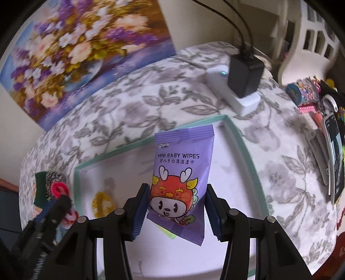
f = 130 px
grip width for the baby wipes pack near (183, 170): 1.9 inches
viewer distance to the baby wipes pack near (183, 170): 4.2 inches
